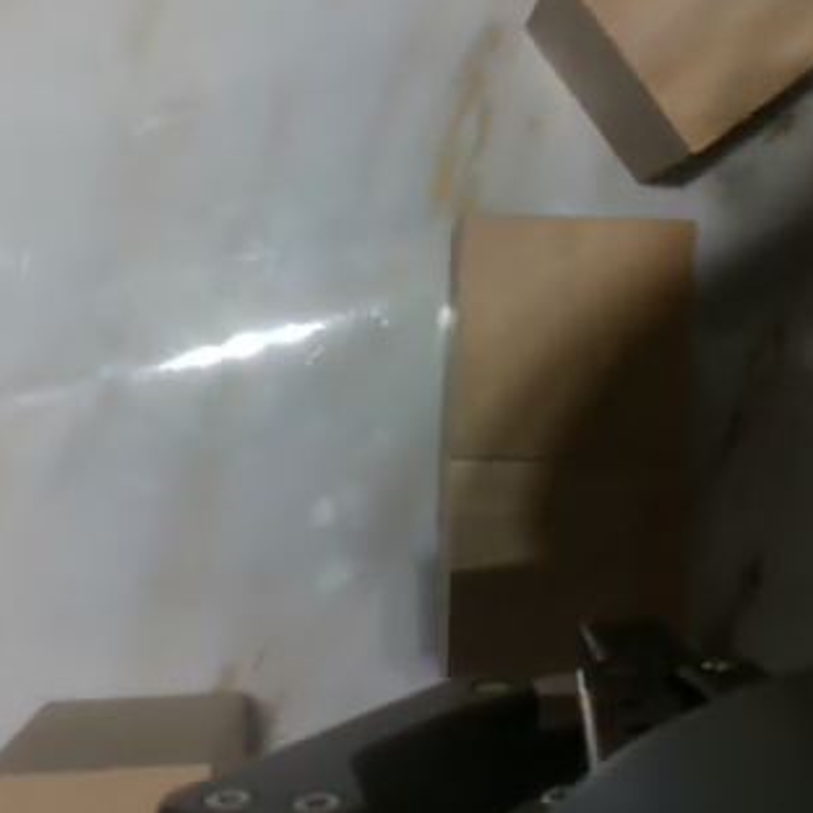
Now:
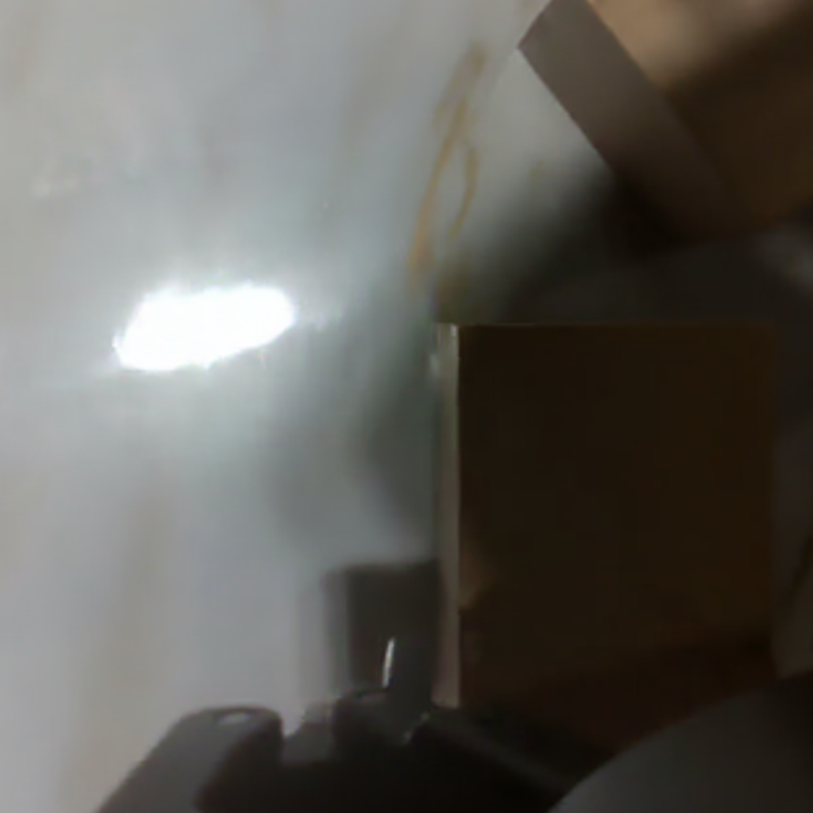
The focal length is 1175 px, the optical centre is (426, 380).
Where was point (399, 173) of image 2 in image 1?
[428, 121]
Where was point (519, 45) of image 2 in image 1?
[525, 25]
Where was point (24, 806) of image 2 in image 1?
[116, 598]
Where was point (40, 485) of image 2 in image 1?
[141, 350]
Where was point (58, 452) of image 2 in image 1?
[156, 324]
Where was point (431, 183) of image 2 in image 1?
[452, 130]
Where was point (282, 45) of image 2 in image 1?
[342, 20]
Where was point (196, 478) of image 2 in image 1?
[260, 350]
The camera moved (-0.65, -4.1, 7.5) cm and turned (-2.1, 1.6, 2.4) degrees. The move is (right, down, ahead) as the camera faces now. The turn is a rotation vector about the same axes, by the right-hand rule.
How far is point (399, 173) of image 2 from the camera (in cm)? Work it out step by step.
In image 1: (428, 121)
Lens distortion: small
With the camera's turn undone = (428, 121) rotated by (2.1, -1.6, -2.4) degrees = (383, 76)
Parallax in y = 76 - 173 = -97 px
Pixels from centre = 76 - 380 = -304 px
Depth = (focal length · move down - pixels from centre · move ahead) / parallax = (1175 · (-4.1) - (-304) · 7.5) / (-97) = (-4817.5 - (-2280)) / (-97) = -2537.5 / (-97) = 26.2 cm
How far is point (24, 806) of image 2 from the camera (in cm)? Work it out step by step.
In image 1: (116, 598)
Lens distortion: small
With the camera's turn undone = (116, 598) rotated by (2.1, -1.6, -2.4) degrees = (91, 569)
Parallax in y = 569 - 806 = -237 px
Pixels from centre = 569 - 380 = 189 px
Depth = (focal length · move down - pixels from centre · move ahead) / parallax = (1175 · (-4.1) - 189 · 7.5) / (-237) = (-4817.5 - 1417.5) / (-237) = -6235 / (-237) = 26.3 cm
